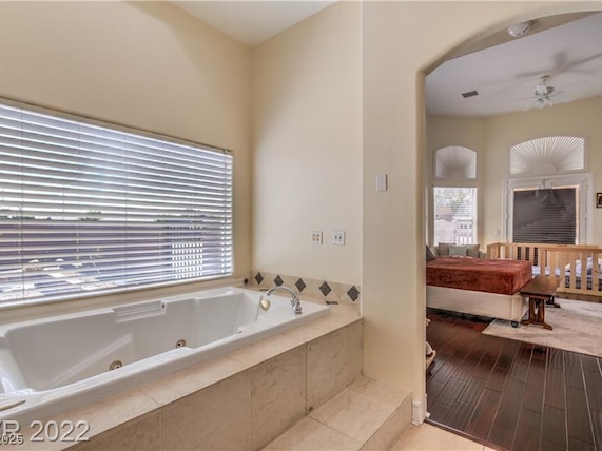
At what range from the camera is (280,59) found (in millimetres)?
2908

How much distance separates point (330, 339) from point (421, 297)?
0.64 meters

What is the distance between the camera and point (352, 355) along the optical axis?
2059mm

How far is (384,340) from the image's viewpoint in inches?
81.8

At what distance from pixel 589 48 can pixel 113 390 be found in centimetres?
597

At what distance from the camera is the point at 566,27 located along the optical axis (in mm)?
3423

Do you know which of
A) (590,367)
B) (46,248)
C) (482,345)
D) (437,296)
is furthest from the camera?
(437,296)

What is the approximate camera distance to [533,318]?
363 cm

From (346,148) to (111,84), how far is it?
1.79 meters

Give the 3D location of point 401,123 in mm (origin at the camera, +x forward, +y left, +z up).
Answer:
(1969, -647, 657)

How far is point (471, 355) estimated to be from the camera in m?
2.84

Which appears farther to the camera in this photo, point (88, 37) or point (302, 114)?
point (302, 114)

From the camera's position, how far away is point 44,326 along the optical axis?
1.78 meters

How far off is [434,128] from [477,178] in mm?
1506

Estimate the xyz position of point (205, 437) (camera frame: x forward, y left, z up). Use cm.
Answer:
(121, 38, -85)

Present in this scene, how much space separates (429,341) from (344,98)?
8.50 feet

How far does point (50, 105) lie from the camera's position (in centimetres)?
193

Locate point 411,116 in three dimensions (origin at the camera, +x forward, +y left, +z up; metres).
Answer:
(1.92, -0.70, 0.69)

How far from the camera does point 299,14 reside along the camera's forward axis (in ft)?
8.71

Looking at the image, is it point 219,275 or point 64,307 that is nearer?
point 64,307

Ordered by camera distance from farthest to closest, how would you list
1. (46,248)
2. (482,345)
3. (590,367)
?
(482,345) > (590,367) > (46,248)

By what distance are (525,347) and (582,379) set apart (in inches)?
24.3

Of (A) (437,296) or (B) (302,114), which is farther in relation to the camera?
(A) (437,296)
